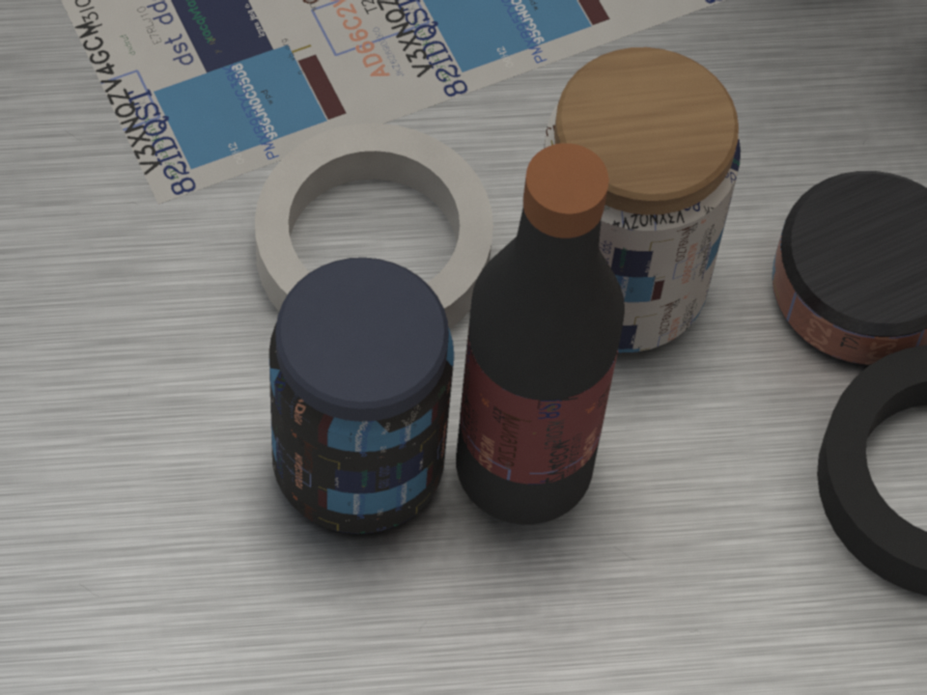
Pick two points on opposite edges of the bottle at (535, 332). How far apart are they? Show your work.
True size ≈ 5.8 cm
Endpoints: (470, 323), (618, 344)
Size in the image = √((618 − 470)² + (344 − 323)²) = 149 px
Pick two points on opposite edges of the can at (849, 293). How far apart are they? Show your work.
True size ≈ 8.6 cm
Endpoints: (849, 172), (849, 362)
Size in the image = 362 − 172 = 190 px
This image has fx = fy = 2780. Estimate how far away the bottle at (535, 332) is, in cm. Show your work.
Distance from the camera = focal length × true size / size in the image = 2780 × 5.8 / 149 = 108.2 cm
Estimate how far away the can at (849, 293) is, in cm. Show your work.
Distance from the camera = focal length × true size / size in the image = 2780 × 8.6 / 190 = 125.8 cm
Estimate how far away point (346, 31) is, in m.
1.306
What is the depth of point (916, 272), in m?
1.217
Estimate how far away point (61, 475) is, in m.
1.189
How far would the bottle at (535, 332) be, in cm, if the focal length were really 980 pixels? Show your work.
Distance from the camera = focal length × true size / size in the image = 980 × 5.8 / 149 = 38.1 cm
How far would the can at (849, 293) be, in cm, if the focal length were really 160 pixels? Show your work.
Distance from the camera = focal length × true size / size in the image = 160 × 8.6 / 190 = 7.2 cm
